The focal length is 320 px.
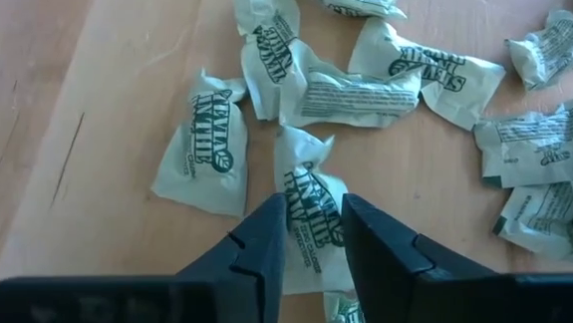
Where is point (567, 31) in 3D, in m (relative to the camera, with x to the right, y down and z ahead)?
(0.122, -0.056, 0.137)

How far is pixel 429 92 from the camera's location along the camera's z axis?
0.420ft

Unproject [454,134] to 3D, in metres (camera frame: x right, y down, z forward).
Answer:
(0.067, -0.011, 0.128)

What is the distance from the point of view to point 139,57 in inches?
5.19

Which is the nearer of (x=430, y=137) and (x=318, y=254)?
(x=318, y=254)

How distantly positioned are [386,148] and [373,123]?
1.1 cm

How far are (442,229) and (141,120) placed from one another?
0.396ft

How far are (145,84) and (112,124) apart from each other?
20 millimetres

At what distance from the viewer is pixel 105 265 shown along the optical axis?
4.39 inches

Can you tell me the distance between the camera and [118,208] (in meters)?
0.116

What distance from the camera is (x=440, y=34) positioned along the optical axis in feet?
0.459

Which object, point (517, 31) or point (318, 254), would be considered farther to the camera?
point (517, 31)

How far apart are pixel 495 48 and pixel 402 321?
12.9 centimetres

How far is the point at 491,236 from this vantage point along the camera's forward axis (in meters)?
0.118

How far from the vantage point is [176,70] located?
0.131 m

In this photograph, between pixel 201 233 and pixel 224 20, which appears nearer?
pixel 201 233

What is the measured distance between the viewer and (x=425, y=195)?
0.121 meters

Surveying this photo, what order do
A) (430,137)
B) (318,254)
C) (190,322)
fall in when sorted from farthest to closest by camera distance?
(430,137), (318,254), (190,322)

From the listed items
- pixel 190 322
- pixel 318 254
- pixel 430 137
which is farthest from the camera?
pixel 430 137

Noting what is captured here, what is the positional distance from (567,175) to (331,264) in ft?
0.303

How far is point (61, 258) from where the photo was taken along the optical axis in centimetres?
11.2

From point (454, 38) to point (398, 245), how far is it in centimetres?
11.1

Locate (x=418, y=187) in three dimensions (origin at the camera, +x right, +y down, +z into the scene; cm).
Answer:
(5.0, 1.0, 12.2)
